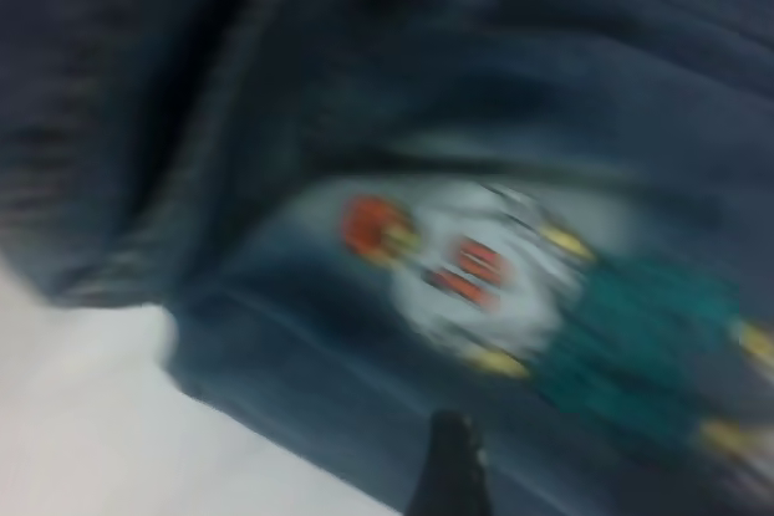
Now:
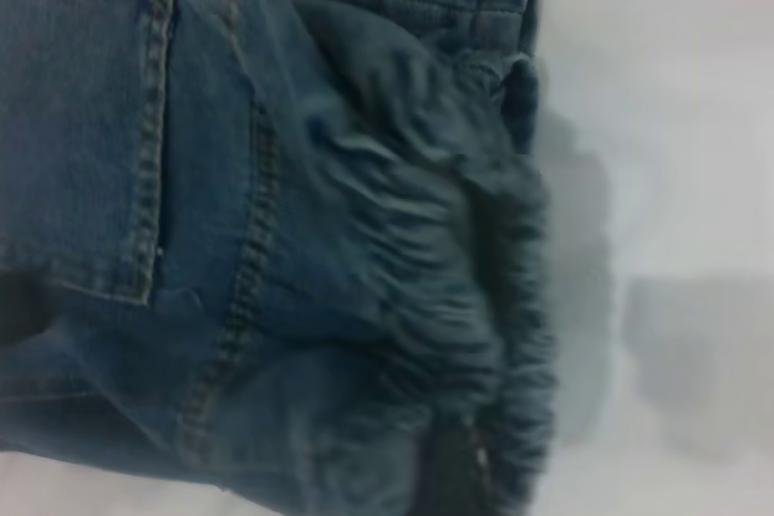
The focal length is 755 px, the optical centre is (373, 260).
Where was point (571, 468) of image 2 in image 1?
out of view
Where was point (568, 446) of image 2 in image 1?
out of view
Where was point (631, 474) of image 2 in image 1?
out of view
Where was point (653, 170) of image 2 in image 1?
out of view
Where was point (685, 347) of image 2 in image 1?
out of view
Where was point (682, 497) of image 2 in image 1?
out of view
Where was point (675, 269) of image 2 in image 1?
out of view
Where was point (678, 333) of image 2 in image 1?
out of view
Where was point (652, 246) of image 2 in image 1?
out of view
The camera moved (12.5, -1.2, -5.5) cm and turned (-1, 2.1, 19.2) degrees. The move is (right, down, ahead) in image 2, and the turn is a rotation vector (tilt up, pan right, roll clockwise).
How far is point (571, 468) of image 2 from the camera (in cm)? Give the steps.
Match in image 1: out of view, so can't triangulate
Depth by eye ≈ 26.5 cm
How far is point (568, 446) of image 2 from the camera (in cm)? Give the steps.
Match in image 1: out of view, so can't triangulate
Depth by eye ≈ 26.5 cm
